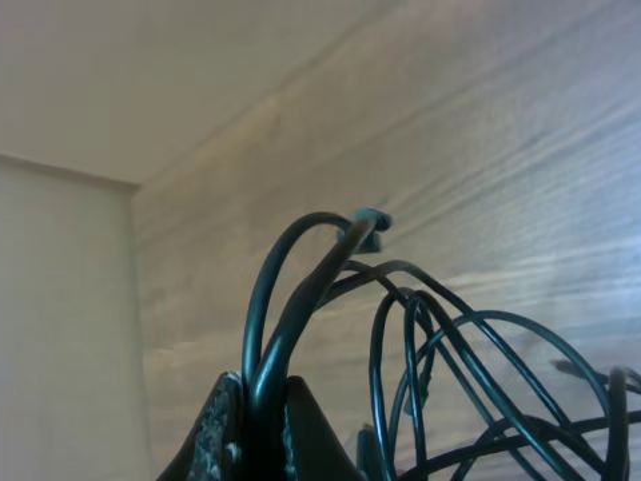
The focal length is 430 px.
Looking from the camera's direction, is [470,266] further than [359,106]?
No

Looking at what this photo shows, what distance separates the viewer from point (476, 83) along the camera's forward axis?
1.672 feet

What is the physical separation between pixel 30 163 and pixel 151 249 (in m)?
0.302

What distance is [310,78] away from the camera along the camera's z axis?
66.7 cm

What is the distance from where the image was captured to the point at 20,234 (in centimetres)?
81.7

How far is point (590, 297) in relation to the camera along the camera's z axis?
42.7 centimetres

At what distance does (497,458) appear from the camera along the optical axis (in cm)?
45.3

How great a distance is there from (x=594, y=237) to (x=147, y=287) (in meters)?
0.813

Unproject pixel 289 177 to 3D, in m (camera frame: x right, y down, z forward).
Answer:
(-0.051, -0.100, 0.679)

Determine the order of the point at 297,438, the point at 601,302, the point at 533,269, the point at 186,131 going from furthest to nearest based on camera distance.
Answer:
the point at 186,131 → the point at 533,269 → the point at 601,302 → the point at 297,438

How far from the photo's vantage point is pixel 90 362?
2.778ft

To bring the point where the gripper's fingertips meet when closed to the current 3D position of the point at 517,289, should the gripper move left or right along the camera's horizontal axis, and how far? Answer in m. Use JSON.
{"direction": "right", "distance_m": 0.210}

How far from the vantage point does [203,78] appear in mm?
661

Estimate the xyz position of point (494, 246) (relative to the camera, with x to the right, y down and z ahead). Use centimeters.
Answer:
(18.4, 0.6, 48.3)

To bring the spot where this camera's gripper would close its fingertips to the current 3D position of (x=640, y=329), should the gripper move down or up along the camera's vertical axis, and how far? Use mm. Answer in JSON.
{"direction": "down", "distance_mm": 43}

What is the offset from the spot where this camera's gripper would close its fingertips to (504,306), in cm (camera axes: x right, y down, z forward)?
(20.0, 3.5, 37.8)

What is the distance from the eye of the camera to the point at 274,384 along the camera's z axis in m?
0.081

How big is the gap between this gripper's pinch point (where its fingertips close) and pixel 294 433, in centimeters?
2.8

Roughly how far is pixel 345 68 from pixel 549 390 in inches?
18.60

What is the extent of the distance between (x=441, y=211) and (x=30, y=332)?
77.3 cm

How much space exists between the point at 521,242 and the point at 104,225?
34.11 inches

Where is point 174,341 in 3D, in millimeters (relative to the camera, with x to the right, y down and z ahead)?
(-293, 201, 840)

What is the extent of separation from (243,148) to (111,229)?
17.23 inches

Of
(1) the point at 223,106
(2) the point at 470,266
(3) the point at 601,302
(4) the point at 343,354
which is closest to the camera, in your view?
(3) the point at 601,302

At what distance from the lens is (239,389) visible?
0.271 feet

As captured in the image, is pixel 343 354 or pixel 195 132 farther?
pixel 195 132

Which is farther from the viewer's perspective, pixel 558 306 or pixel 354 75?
pixel 354 75
